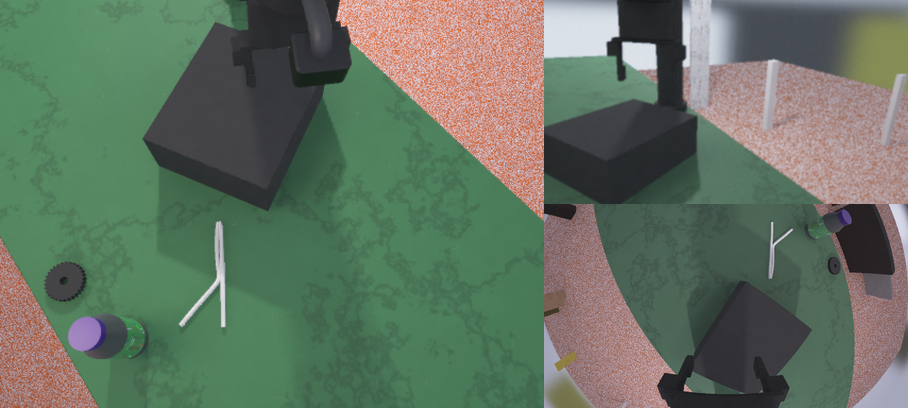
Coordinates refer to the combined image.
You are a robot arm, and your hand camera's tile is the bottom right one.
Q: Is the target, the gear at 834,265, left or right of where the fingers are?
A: right
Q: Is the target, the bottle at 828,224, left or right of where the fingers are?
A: right
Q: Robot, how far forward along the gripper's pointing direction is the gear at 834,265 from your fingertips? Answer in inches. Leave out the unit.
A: 6.2
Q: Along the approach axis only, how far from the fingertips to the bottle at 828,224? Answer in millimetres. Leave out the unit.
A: 79
